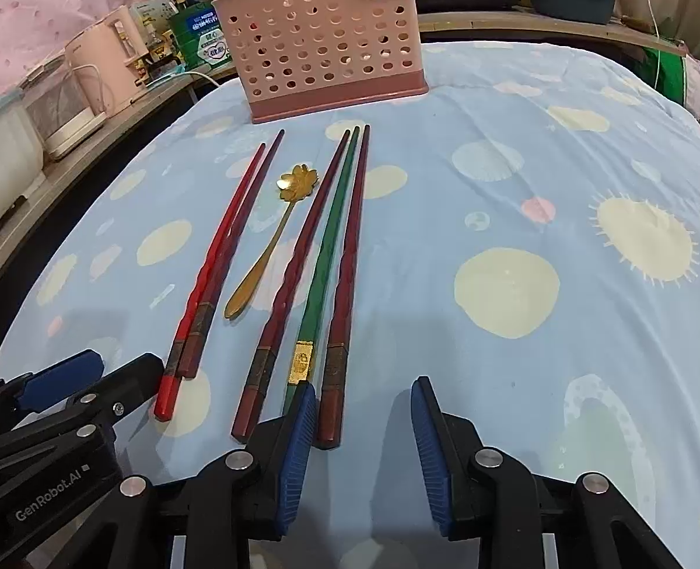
the spot at (392,101) distance to camera: 0.299 m
camera depth of the spot at (626,348): 0.110 m
distance camera to the spot at (109,251): 0.251 m
distance the spot at (243,132) to the spot at (641,198): 0.345 m
the spot at (641,198) z-depth: 0.157 m
the spot at (476,524) to the spot at (626,348) straight line: 0.100 m
farther object (the spot at (243,132) | the spot at (476,524)): The spot at (243,132)
distance camera to the spot at (265,67): 0.300 m
